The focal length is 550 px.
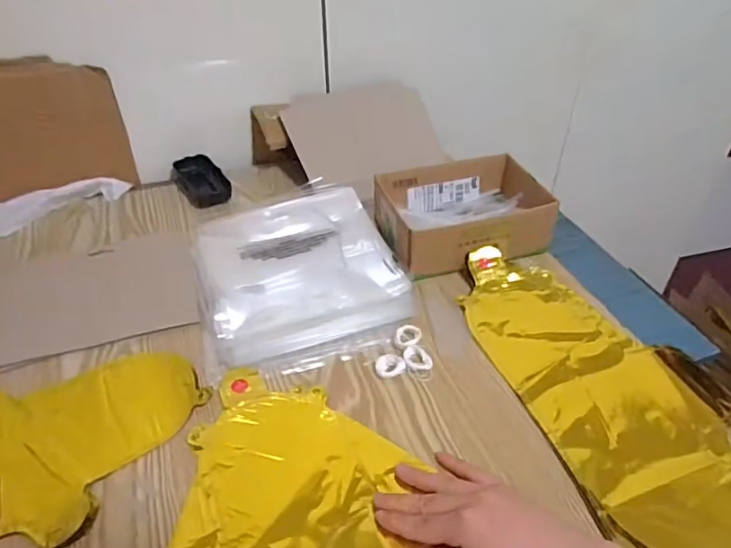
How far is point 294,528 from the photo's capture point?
408 mm

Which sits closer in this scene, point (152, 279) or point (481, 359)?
point (481, 359)

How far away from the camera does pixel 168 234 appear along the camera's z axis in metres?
0.689

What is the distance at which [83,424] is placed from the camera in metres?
0.479

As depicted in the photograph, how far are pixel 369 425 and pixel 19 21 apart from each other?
1.972ft

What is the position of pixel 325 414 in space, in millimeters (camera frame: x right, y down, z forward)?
(-35, 124, 481)

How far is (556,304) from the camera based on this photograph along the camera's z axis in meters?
0.586

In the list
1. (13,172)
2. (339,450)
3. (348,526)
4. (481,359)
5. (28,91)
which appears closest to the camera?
(348,526)

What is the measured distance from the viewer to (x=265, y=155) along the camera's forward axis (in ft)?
2.664

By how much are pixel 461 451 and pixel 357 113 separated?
0.481 meters

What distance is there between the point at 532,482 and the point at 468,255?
0.860 feet

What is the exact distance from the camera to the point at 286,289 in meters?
0.592

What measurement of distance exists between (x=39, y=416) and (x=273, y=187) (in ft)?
1.332

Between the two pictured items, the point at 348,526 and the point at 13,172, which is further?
the point at 13,172

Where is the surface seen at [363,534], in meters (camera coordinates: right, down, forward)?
(-0.002, 0.192, 0.403)

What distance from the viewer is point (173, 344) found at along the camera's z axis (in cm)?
55.3

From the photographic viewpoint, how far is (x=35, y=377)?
20.39 inches

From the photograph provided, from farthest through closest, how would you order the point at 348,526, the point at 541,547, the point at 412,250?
the point at 412,250 → the point at 348,526 → the point at 541,547

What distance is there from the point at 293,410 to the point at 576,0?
2.712 ft

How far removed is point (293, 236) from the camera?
0.666 metres

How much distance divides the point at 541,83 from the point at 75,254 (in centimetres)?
82.2

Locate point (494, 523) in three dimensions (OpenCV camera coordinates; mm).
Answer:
(87, 167, 367)

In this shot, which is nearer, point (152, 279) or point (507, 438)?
point (507, 438)
